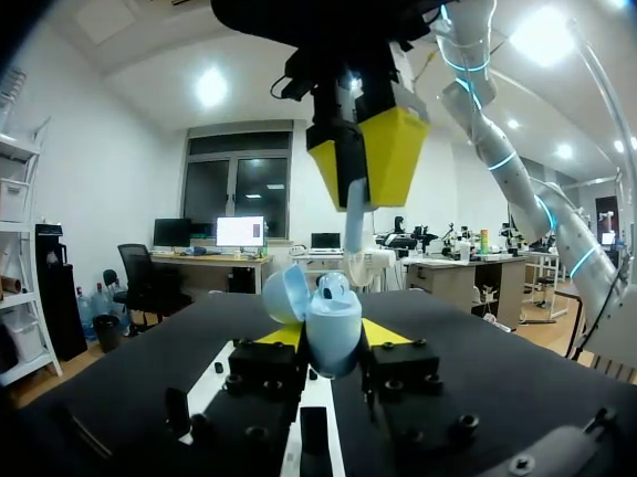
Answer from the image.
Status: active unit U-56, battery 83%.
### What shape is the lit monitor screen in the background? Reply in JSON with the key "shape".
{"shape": "rectangle"}

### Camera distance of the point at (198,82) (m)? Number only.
1.71

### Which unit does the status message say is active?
Unit U-56

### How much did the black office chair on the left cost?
The photo doesn't show what the chair cost.

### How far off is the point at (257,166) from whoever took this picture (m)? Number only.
2.89

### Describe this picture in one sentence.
A gripper holds a small pale blue case with its lid open above a dark table, while another robot tool with yellow parts reaches down from above in a bright lab-like room.

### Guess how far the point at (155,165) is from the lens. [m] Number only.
2.42

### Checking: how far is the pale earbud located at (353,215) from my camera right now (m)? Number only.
0.09

